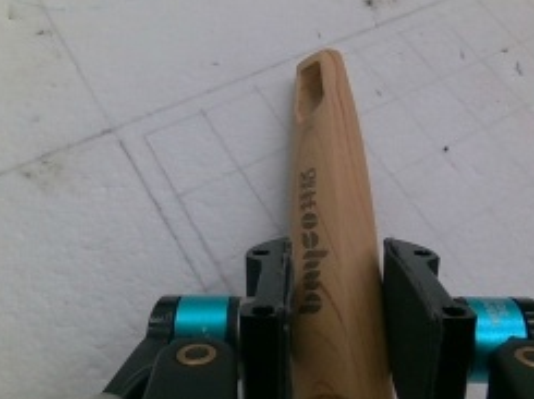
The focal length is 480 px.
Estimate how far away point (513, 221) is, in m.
0.14
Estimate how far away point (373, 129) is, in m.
0.15
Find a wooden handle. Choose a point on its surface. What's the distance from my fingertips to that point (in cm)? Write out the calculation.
Where the fingertips would meet: pixel (332, 288), depth ≈ 11.4 cm
Wooden handle: pixel (341, 384), depth ≈ 8.2 cm
Ahead = object depth - fingertip depth = 8.2 - 11.4 = -3.2 cm
Right of the fingertips ≈ -0.1 cm
Down from the fingertips ≈ 1.5 cm
Distance = √(ahead² + right² + down²) = √((-3.2)² + (-0.1)² + 1.5²) = 3.5 cm
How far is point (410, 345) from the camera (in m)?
0.08
